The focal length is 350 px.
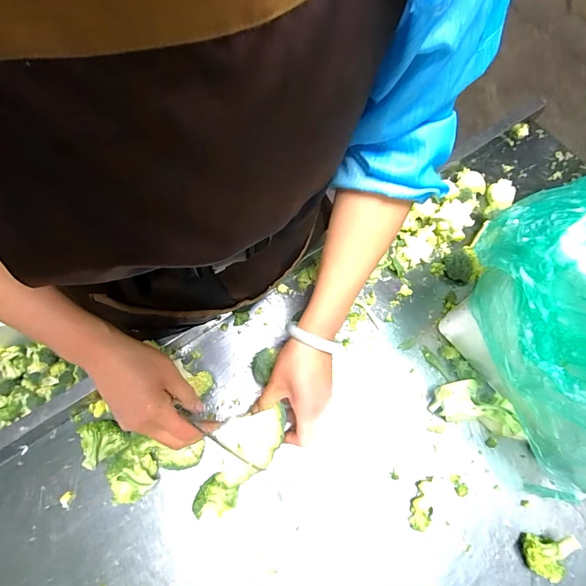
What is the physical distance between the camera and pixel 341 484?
0.447 metres

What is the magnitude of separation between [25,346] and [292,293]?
3.406 ft

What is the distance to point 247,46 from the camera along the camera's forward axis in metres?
0.157

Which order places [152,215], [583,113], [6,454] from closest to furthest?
[152,215], [6,454], [583,113]

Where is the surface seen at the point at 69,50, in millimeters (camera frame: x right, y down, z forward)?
(-89, -96, 143)

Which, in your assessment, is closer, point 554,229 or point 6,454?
point 554,229

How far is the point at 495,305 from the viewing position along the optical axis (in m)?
0.379

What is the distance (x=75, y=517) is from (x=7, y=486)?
96 millimetres

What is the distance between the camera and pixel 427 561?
1.354ft

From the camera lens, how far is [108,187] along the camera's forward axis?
0.189 m

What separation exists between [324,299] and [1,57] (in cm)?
30.1

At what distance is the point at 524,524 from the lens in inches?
17.11

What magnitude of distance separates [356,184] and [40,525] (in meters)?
0.530

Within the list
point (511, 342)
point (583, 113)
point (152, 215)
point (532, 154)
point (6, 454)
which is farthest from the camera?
point (583, 113)

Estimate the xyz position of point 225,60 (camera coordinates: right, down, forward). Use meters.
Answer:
(-0.030, -0.102, 0.159)

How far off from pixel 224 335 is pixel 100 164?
14.00 inches

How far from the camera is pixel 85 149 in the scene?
175 mm

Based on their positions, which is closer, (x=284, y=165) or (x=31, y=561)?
(x=284, y=165)

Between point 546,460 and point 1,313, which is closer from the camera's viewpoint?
point 1,313

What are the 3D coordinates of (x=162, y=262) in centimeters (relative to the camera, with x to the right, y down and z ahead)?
(-9.0, -2.1, 24.4)

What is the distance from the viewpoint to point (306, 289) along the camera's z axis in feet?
1.802

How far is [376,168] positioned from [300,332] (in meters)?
0.182

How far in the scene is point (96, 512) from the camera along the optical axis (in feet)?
1.365
